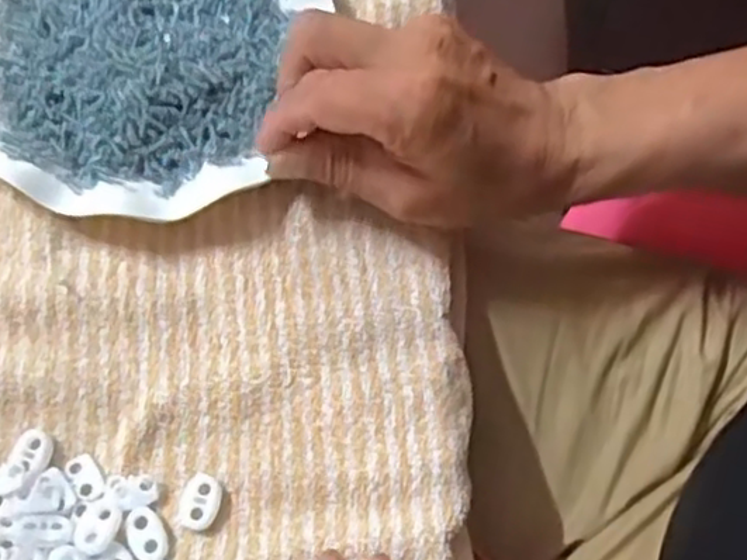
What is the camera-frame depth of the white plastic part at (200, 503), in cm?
34.7
